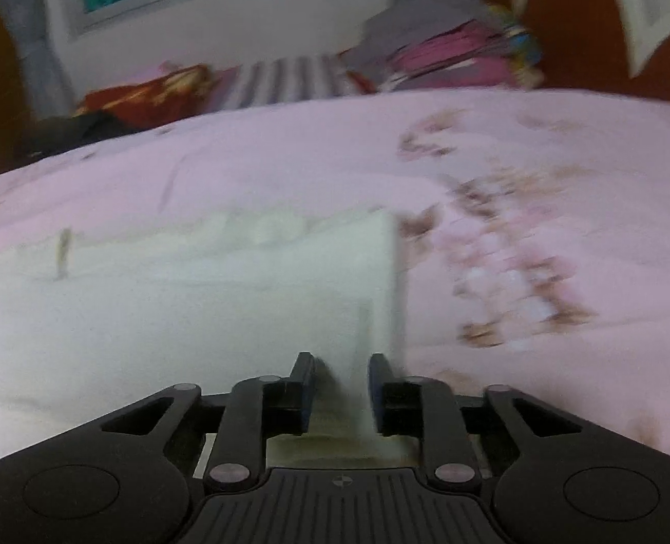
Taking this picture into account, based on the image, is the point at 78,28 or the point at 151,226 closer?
the point at 151,226

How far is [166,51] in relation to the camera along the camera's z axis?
1465 millimetres

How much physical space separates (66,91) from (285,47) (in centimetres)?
113.6

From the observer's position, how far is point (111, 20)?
1.296m

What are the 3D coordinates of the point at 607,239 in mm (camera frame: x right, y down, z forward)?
(201, -24, 232)

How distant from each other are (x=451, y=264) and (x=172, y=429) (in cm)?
19.7

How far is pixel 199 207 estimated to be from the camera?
285 millimetres

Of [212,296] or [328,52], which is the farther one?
[328,52]

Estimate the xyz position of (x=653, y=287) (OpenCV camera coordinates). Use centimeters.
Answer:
(22.0, 1.1, 19.8)

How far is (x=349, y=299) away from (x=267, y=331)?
4.7 cm

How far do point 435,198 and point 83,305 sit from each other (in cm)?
26.5

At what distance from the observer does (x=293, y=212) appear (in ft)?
0.887

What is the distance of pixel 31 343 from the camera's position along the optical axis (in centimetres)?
20.3

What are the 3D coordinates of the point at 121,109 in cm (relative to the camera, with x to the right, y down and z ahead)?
(-68.6, -51.9, 101.3)

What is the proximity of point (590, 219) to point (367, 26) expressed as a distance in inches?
56.14

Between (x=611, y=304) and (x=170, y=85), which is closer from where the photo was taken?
(x=611, y=304)

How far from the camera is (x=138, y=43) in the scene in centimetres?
140.9

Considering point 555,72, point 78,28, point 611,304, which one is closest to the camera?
point 611,304

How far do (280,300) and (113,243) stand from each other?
0.158 metres

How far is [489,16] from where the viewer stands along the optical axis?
990mm

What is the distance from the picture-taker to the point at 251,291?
218 mm

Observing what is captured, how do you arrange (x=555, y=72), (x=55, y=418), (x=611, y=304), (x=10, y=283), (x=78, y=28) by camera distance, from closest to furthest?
(x=55, y=418) < (x=611, y=304) < (x=10, y=283) < (x=555, y=72) < (x=78, y=28)

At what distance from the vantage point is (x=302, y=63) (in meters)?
1.442
